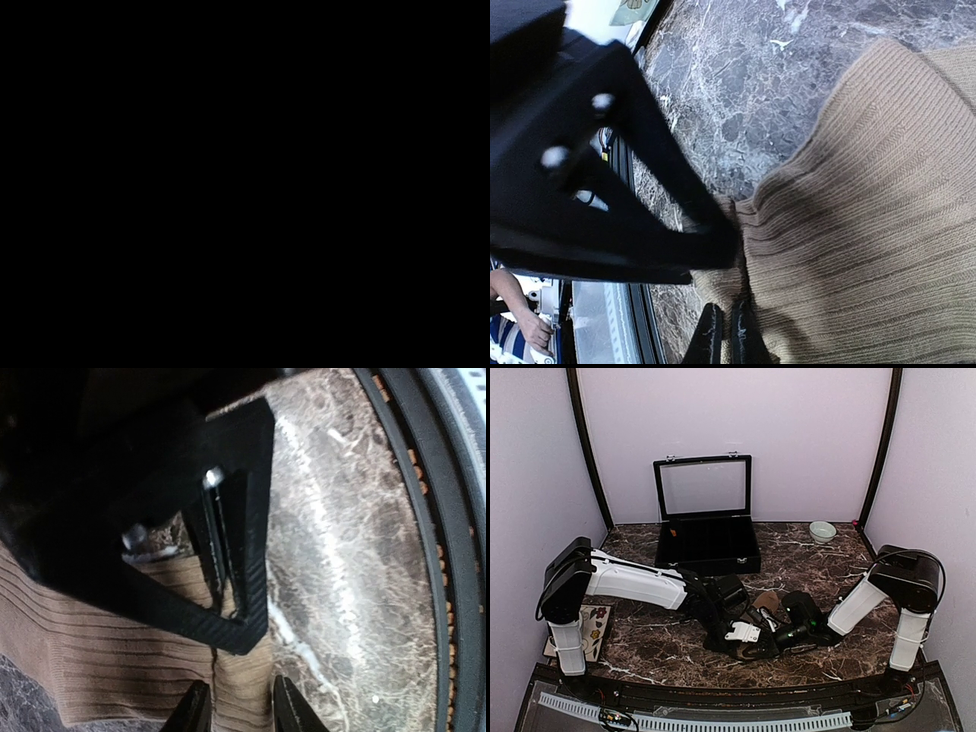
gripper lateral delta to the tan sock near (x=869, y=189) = 4.1 cm to the right.
